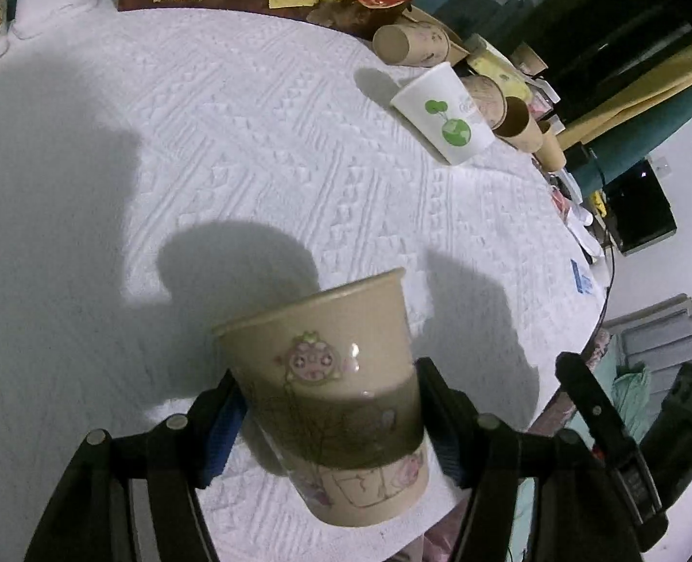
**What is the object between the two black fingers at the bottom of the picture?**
A tan paper cup

**How far away does the spot at pixel x=450, y=262 sit from the point where this was shot?**
The scene depth at the spot at pixel x=450, y=262 is 21.3 cm.

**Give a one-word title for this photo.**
Grasping

**Determine whether the spot at pixel x=131, y=107 or the spot at pixel x=83, y=243 is closer to the camera.**
Checking the spot at pixel x=131, y=107 against the spot at pixel x=83, y=243, the one with less depth is the spot at pixel x=83, y=243.

**which is nearer, the point at x=286, y=148 or the cup at x=330, y=405**
Measured from the camera, the closer of the point at x=286, y=148 and the cup at x=330, y=405 is the cup.

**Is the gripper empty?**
No, it is holding something between its fingers.

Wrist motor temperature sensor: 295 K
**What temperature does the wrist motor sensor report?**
295 K

**Less than 5 cm between the lens and the spot at pixel x=231, y=436? (yes/no)**
no

